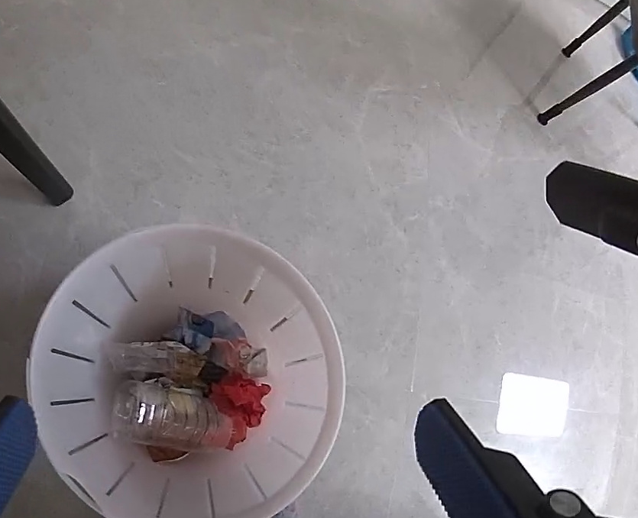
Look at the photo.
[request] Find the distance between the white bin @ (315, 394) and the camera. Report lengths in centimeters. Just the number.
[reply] 37.9
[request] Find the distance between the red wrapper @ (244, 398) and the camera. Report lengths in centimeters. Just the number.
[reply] 48.9
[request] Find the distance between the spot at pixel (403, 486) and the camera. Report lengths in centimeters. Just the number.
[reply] 86.2
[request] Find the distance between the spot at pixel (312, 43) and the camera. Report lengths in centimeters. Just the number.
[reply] 108.7
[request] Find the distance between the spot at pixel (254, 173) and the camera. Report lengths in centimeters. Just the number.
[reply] 95.6
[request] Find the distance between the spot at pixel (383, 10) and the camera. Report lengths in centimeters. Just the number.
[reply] 117.9
